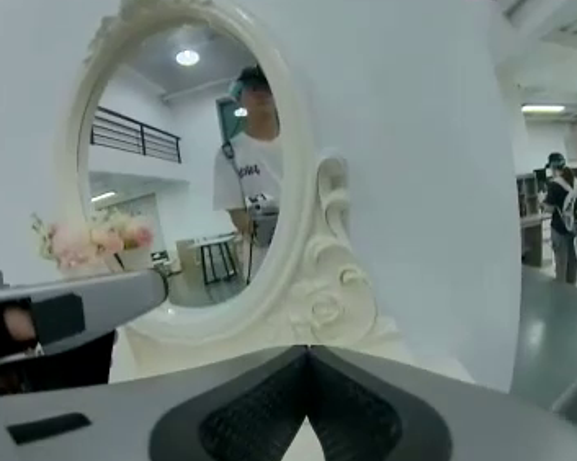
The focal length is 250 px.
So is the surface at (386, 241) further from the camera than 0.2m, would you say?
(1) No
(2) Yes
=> (2) Yes
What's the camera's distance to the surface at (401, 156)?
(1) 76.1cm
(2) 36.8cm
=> (2) 36.8cm
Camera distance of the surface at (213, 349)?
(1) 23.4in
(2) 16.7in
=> (2) 16.7in
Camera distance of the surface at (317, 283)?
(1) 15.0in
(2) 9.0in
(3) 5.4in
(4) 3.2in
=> (1) 15.0in
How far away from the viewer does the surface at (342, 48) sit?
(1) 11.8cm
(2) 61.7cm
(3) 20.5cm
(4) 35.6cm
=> (4) 35.6cm
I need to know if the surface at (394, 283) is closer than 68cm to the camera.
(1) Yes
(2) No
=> (1) Yes
